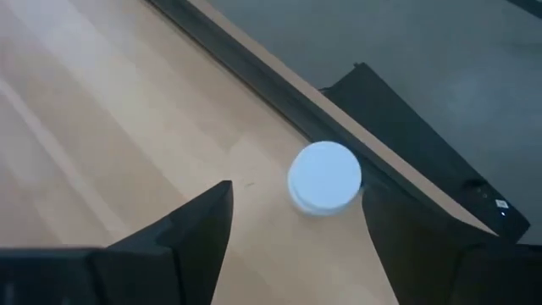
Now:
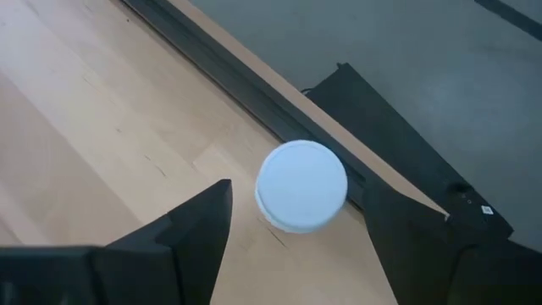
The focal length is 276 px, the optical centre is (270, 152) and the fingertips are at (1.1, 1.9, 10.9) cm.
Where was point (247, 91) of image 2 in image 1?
[274, 91]
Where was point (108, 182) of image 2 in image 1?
[159, 165]
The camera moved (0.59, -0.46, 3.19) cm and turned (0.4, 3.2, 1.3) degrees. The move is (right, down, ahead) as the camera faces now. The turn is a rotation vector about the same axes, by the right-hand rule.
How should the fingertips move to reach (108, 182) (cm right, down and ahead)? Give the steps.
Match in image 1: (159, 165)
Lens distortion: small
Without the rotation = (159, 165) rotated by (-0.4, -3.2, -1.3) degrees = (141, 170)
Shift in x = 141 - 108 = 33 px
Pixels from centre = 141 - 270 = -129 px
Depth = (focal length * move right - pixels from centre * move ahead) / shift = (276 * 0.59 - (-129) * 3.19) / 33 = (162.84 - (-411.51)) / 33 = 574.35 / 33 = 17.4 cm
Right of the camera = (x - centre x) * depth / focal length = (108 - 270) * 17.4 / 276 = -10.2 cm
Down from the camera = (y - centre y) * depth / focal length = (182 - 152) * 17.4 / 276 = 1.9 cm
From the fingertips = (right, down, depth) - fingertips = (-10.2, 1.9, 17.4) - (1.1, 1.9, 10.9) = (-11.3, 0.0, 6.5) cm
Is that point where the fingertips would close? no
